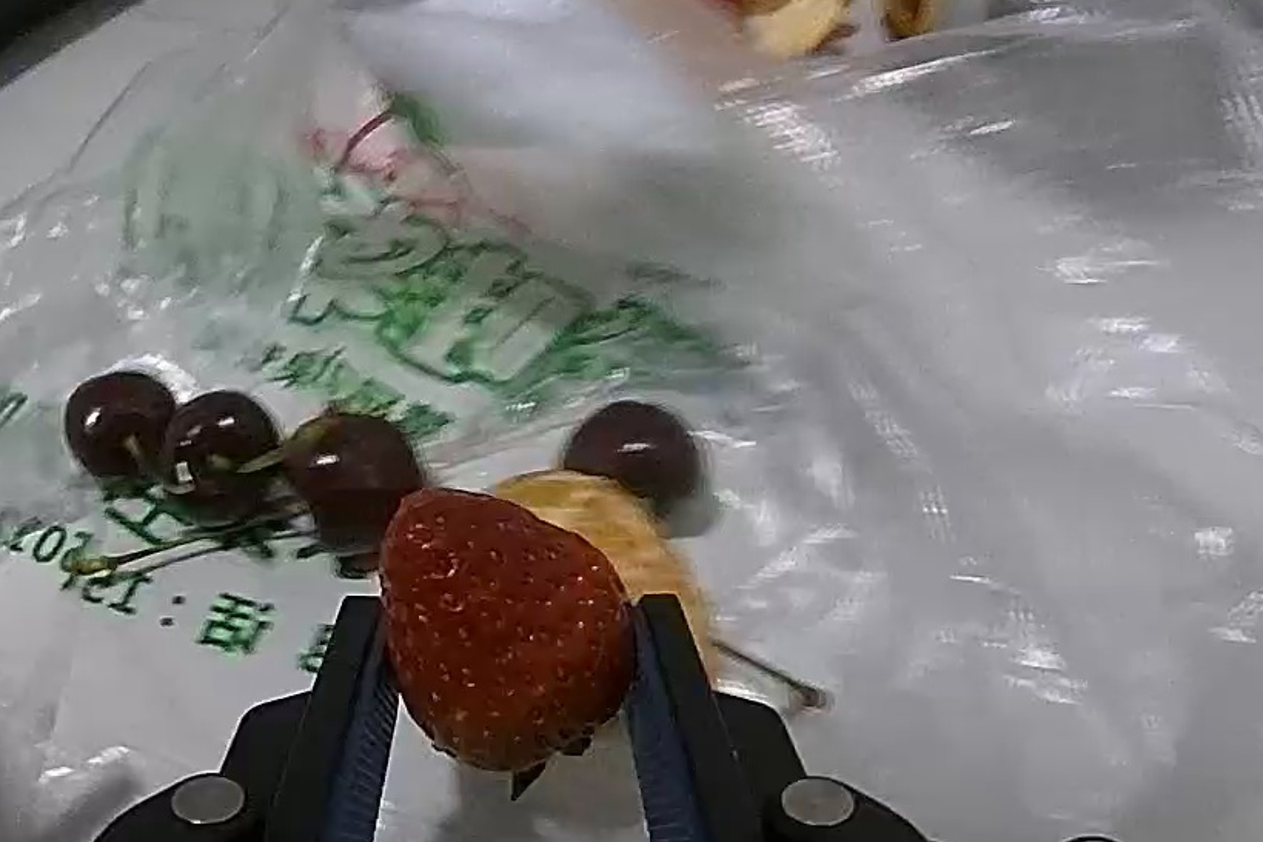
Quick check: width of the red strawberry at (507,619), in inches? 1.1 in
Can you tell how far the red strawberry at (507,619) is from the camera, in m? 0.104 m
